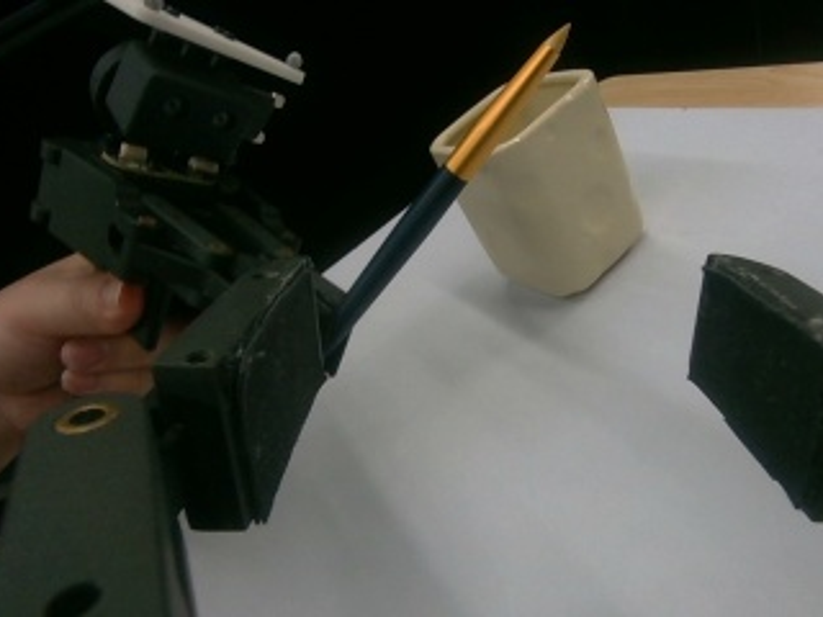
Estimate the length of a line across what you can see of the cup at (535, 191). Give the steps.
True span: about 9.3 cm
Opposite edges: (466, 215), (622, 163)
Span in pixels = sqrt((622 - 466)^2 + (215 - 163)^2) = 164 px
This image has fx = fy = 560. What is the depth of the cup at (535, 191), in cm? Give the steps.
Depth = focal length * true span / span in pixels = 560 * 9.3 / 164 = 31.8 cm
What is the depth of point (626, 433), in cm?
25.0
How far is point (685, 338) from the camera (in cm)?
27.5
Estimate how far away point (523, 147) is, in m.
0.275
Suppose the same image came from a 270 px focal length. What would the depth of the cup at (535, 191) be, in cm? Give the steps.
Depth = focal length * true span / span in pixels = 270 * 9.3 / 164 = 15.3 cm
